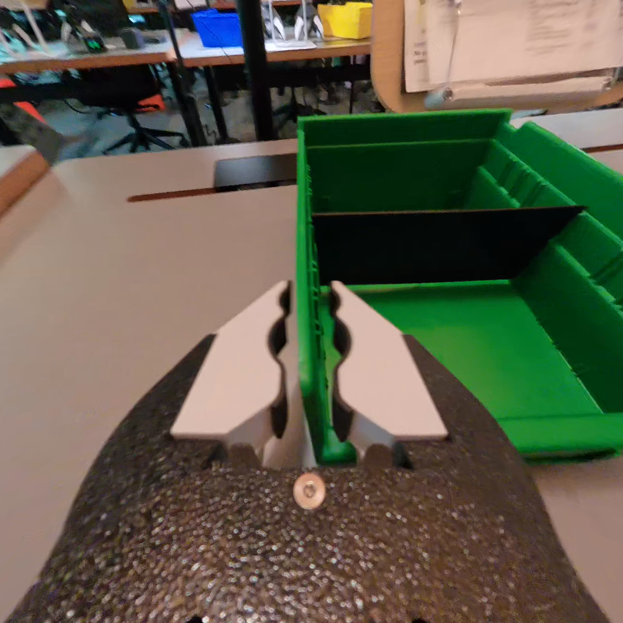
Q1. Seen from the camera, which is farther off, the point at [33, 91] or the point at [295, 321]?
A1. point at [33, 91]

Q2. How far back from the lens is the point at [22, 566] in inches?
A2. 5.4

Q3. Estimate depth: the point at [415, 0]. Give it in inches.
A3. 10.3

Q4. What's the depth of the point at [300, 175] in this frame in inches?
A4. 7.4

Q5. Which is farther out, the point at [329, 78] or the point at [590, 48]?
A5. point at [329, 78]

